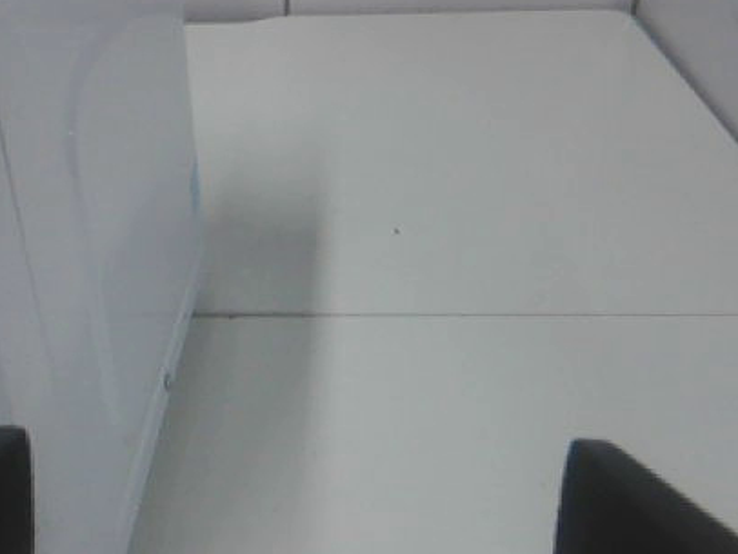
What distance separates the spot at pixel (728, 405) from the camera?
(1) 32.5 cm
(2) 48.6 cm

2

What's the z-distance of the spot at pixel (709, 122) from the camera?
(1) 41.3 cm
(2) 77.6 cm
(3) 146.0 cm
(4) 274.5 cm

2

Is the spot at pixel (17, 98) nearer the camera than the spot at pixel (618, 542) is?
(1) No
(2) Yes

1

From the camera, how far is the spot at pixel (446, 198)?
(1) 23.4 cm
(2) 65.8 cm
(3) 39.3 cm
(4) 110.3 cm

2

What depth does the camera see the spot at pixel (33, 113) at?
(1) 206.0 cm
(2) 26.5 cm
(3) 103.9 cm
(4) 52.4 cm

2

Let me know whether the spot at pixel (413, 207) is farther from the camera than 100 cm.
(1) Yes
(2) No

2

